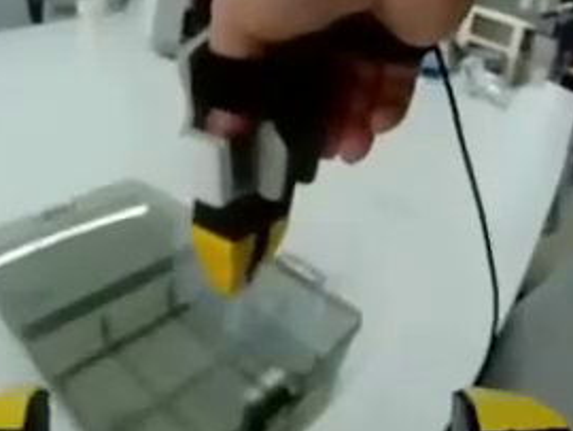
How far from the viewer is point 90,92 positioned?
60.7 centimetres

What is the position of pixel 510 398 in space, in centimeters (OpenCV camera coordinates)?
(6.0, 4.8, 10.2)

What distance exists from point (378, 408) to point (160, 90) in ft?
1.81

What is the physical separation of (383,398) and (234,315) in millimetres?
116

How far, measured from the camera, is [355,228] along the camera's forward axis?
0.42 metres

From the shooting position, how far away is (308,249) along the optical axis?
386 mm

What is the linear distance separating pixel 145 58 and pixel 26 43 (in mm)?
311

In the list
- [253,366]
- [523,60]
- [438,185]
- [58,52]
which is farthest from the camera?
[523,60]

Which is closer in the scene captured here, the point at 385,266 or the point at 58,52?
the point at 385,266

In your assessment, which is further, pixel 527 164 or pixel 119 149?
pixel 527 164

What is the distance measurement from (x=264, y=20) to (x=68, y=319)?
0.645 ft

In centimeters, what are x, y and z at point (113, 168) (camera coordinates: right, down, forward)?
(-17.8, -4.8, 44.1)

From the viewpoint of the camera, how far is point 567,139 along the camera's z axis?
0.86 meters

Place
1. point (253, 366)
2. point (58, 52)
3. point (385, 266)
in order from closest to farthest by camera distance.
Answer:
1. point (253, 366)
2. point (385, 266)
3. point (58, 52)

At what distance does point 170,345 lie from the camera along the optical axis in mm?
276

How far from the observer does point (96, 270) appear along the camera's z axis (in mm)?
286

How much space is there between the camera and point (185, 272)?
0.30 m

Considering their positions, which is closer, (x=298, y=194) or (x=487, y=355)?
(x=487, y=355)

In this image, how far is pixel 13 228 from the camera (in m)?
0.30

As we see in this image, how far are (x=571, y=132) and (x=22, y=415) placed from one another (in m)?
1.16

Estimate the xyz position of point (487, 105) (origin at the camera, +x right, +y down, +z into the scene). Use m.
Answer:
(0.448, -0.239, 0.910)

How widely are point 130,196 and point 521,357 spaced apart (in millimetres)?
341

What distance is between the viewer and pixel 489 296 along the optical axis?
0.37 metres
